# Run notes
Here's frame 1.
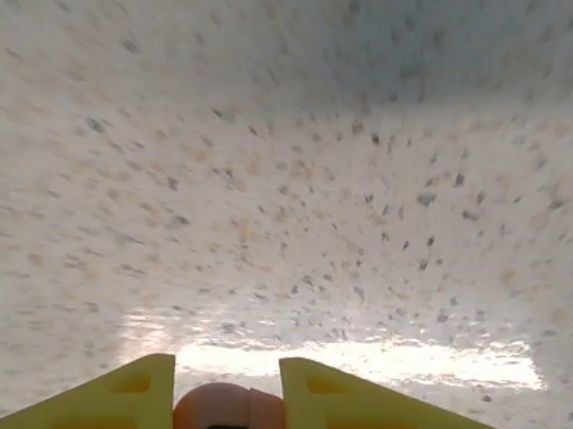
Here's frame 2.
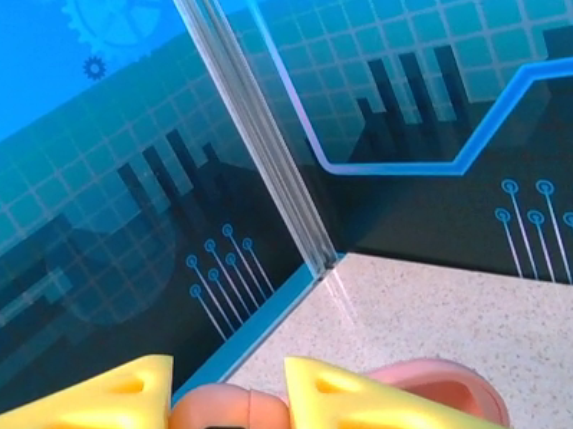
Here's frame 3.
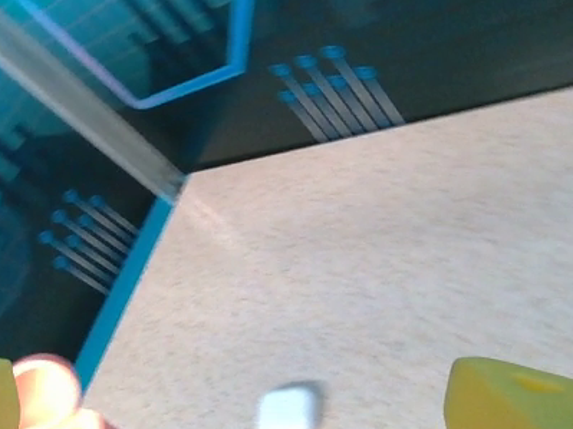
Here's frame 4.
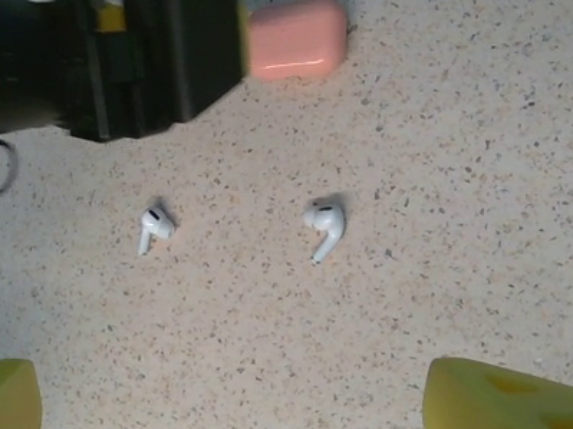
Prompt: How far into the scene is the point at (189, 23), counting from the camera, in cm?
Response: 21.6

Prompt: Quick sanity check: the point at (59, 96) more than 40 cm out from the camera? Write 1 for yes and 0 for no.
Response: 0

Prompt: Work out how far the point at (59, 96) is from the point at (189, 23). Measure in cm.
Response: 6.0

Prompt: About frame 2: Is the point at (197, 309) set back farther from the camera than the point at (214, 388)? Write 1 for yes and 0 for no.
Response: 1

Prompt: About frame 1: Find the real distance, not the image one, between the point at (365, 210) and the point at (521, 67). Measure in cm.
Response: 5.3

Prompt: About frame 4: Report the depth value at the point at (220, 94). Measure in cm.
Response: 23.8

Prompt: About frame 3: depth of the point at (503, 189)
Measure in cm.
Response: 53.7

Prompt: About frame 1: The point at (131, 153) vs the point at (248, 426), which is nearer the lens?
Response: point at (248, 426)

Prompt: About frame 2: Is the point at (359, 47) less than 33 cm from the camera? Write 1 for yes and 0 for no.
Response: 0

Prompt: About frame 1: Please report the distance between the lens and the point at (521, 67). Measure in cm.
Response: 14.4

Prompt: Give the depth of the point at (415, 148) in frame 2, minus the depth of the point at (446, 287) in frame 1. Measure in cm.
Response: 53.4

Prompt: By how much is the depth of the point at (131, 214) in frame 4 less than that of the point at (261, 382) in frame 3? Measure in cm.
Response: 20.1

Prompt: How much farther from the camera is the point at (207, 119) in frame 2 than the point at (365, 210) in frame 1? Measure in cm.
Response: 63.9

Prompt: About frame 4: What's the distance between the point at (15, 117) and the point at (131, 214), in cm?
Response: 16.6

